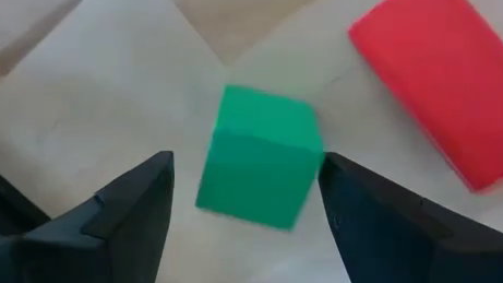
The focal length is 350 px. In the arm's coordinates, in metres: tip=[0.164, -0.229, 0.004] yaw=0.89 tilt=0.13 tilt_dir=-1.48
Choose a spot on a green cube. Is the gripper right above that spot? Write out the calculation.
Green cube: at (260, 157)
Where the gripper would land: (253, 170)
Gap right in the picture ≈ 0.002 m
Gap up in the picture ≈ 0.010 m
Picture right, in the arm's axes = (cos(yaw), sin(yaw)) = (cos(0.89), sin(0.89)) = (0.629, 0.777)
Picture up, in the arm's axes = (-sin(yaw), cos(yaw)) = (-0.777, 0.629)
Move = gap right × picture right + gap up × picture up = 0.002 × (0.629, 0.777) + 0.010 × (-0.777, 0.629) = (-0.007, 0.008) m
New position = tip + move = (0.164, -0.229) + (-0.007, 0.008) = (0.157, -0.221) m
Length of the move = √((-0.007)² + 0.008²) = 0.011 m
Lined up (within 0.02 m)? 0.011 < 0.02, so yes
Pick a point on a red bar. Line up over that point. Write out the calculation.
Red bar: at (458, 78)
Where the gripper would land: (253, 170)
Gap right in the picture ≈ 0.056 m
Gap up in the picture ≈ 0.029 m
Picture right, in the arm's axes = (cos(yaw), sin(yaw)) = (cos(0.89), sin(0.89)) = (0.629, 0.777)
Picture up, in the arm's axes = (-sin(yaw), cos(yaw)) = (-0.777, 0.629)
Move = gap right × picture right + gap up × picture up = 0.056 × (0.629, 0.777) + 0.029 × (-0.777, 0.629) = (0.013, 0.062) m
New position = tip + move = (0.164, -0.229) + (0.013, 0.062) = (0.177, -0.167) m
Length of the move = √(0.013² + 0.062²) = 0.063 m
Lined up before moving (within 0.02 m)? 0.063 ≥ 0.02, so no
